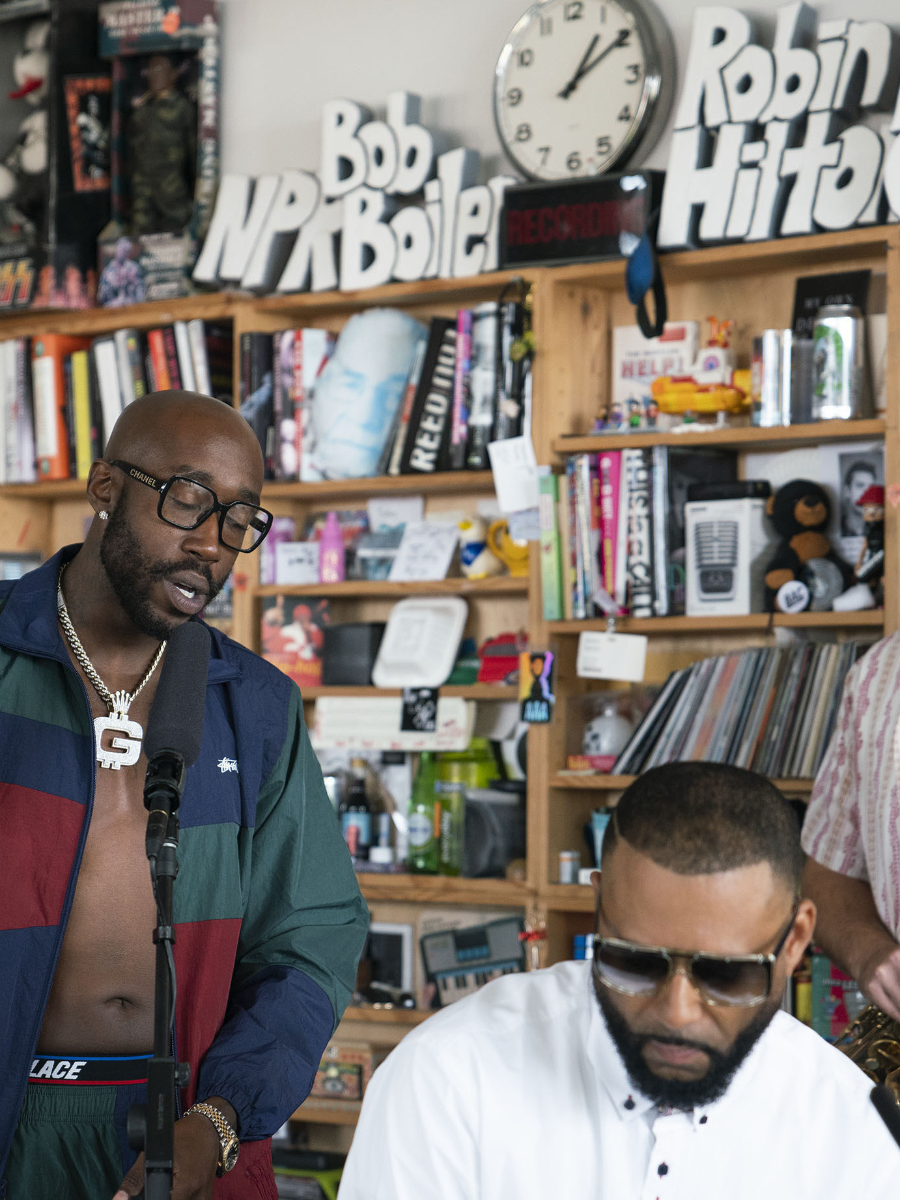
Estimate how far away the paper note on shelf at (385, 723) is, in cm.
395.1
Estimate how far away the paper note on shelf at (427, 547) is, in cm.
392.6
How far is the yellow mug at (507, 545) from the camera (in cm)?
380.9
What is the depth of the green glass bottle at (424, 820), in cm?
386.1
